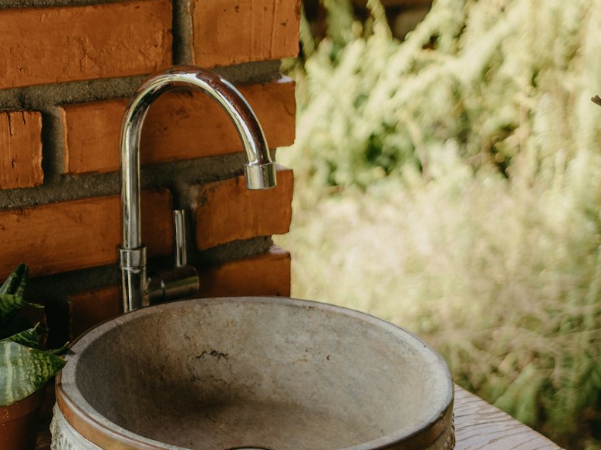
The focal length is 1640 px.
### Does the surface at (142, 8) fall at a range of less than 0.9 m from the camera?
no

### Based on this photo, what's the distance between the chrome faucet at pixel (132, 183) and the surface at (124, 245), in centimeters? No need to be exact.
7 cm

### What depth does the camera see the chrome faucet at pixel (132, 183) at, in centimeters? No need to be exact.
151 cm

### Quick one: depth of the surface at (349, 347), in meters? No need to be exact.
1.52 m

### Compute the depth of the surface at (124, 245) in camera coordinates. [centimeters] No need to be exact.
154 cm

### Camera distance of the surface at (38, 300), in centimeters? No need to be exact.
156 cm

